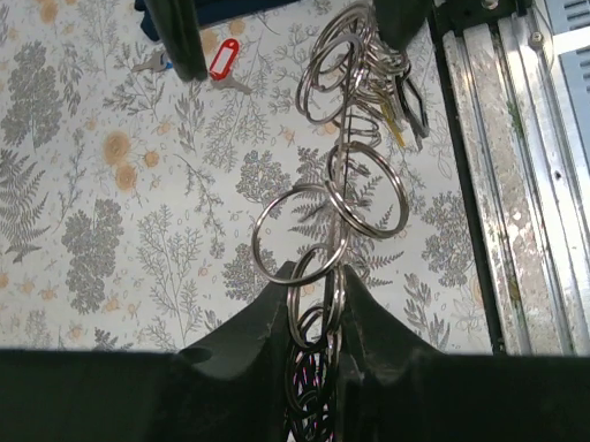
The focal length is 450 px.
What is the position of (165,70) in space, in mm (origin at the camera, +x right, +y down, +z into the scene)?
(-147, -172, 518)

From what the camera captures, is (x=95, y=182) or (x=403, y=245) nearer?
(x=403, y=245)

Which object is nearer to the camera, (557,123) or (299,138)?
(557,123)

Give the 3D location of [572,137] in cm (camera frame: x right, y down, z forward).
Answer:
(22.6, -6.8, 34.9)

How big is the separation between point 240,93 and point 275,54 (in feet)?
0.181

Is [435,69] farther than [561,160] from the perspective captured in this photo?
Yes

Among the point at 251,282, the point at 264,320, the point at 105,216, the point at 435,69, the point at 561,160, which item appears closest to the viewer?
the point at 264,320

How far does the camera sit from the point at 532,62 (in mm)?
368

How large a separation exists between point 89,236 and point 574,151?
1.638ft

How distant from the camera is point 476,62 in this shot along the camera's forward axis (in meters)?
0.386

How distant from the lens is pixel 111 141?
1.750 feet

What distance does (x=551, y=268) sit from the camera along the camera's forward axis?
13.44 inches

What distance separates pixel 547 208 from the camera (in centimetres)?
34.8

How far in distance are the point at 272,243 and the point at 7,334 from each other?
358 millimetres

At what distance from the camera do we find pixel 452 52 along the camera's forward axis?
0.395 meters

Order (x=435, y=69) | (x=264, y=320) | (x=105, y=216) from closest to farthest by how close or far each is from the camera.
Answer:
(x=264, y=320) → (x=435, y=69) → (x=105, y=216)

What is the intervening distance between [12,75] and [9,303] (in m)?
0.303

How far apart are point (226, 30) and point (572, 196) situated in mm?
383

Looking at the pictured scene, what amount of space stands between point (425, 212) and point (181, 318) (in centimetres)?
26.4

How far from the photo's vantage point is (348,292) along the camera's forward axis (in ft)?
0.368

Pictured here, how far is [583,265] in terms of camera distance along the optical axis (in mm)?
333

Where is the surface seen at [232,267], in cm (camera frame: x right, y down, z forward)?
(-6.2, 4.6, 44.9)

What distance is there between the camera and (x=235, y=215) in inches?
17.95
